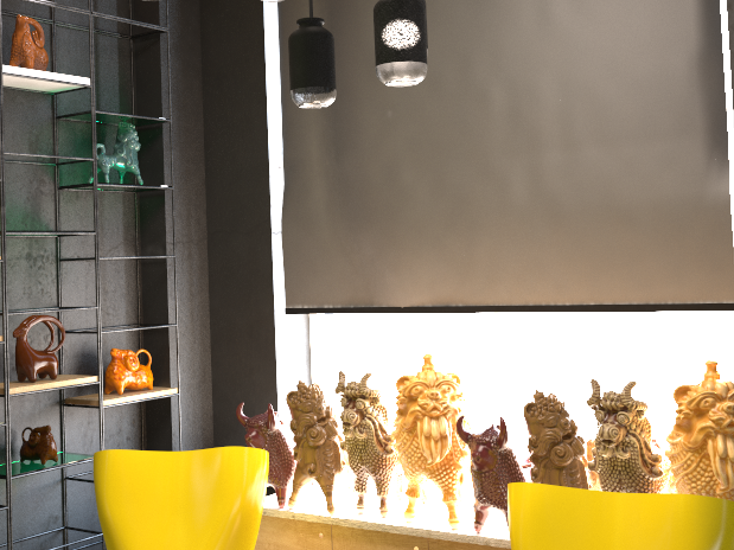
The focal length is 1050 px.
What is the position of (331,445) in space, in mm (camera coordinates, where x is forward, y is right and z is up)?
(4334, -146, -691)

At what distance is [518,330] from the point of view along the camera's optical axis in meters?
4.79

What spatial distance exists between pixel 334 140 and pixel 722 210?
185 cm

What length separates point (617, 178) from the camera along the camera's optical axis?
4.20 meters

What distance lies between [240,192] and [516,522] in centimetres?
277

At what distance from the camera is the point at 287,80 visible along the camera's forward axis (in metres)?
5.15

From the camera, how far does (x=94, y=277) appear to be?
508 cm

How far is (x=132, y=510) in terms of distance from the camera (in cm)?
383

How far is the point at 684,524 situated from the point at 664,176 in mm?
1687

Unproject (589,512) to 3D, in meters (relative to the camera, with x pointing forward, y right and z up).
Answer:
(2.99, 0.62, -0.66)

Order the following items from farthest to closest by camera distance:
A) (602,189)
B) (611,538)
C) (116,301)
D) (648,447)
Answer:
(116,301)
(602,189)
(648,447)
(611,538)

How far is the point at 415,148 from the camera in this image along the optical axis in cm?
473

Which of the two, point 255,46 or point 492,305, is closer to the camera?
point 492,305

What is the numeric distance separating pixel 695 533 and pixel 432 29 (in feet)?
8.67

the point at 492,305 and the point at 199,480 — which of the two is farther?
the point at 492,305

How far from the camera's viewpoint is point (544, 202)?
173 inches

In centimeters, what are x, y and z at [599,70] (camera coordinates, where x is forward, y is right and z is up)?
(423, 95, 83)

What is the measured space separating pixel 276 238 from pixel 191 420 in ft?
3.34

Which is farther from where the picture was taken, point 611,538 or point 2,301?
point 2,301

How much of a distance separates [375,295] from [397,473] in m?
0.86

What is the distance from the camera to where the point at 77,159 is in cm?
467

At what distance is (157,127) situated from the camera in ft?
17.2

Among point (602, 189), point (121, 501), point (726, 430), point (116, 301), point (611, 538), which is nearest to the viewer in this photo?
point (611, 538)
